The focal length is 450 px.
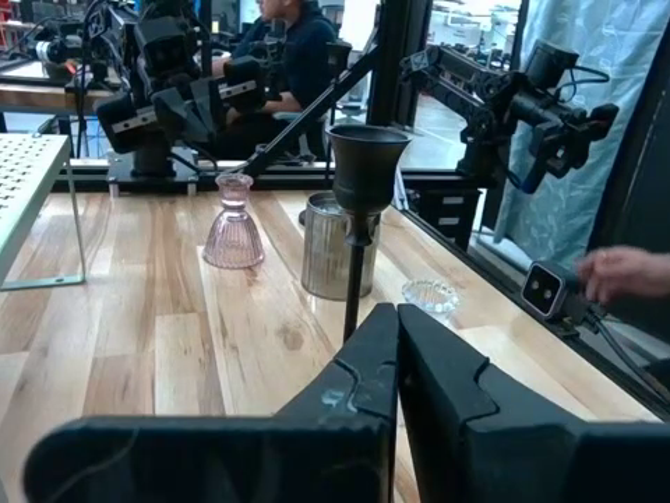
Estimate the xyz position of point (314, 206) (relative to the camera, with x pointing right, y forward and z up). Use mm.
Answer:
(-20, 463, 46)

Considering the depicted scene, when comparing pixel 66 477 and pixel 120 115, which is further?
pixel 120 115

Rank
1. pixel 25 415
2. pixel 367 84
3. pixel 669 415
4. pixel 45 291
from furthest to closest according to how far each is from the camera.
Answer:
pixel 367 84
pixel 45 291
pixel 669 415
pixel 25 415

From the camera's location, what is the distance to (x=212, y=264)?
20.34 inches

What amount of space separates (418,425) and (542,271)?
16.77 inches

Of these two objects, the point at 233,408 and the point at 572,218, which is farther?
the point at 572,218

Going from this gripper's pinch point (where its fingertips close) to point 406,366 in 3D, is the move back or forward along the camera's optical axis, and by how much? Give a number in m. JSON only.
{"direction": "back", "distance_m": 0.021}

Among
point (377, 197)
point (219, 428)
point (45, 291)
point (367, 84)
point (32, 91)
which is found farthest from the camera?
point (32, 91)

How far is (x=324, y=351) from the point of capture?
0.389 meters

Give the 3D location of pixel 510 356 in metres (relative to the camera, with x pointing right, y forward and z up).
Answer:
(0.161, 0.405, -0.097)

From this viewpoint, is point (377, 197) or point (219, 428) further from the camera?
point (377, 197)

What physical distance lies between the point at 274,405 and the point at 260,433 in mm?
310

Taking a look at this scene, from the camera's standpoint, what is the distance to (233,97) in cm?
55.2

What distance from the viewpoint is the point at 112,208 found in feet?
2.097

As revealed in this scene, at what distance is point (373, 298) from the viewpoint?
479 millimetres

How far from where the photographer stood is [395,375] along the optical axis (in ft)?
0.236

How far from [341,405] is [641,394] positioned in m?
0.420

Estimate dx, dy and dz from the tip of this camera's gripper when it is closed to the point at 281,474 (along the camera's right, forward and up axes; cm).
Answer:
(-2.0, -7.3, 0.3)

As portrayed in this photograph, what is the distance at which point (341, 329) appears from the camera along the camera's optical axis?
0.422 meters

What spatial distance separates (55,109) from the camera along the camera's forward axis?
1532 millimetres

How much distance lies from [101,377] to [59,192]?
44.4 cm

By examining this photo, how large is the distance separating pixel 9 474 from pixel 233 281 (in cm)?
25.3

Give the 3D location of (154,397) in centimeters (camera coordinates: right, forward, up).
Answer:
(-12.8, 32.5, -10.3)

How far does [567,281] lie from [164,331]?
1.263ft

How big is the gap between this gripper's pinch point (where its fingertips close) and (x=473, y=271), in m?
0.478

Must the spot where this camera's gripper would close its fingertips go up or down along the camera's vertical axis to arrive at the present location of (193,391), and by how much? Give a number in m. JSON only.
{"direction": "down", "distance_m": 0.082}

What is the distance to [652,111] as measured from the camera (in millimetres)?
1195
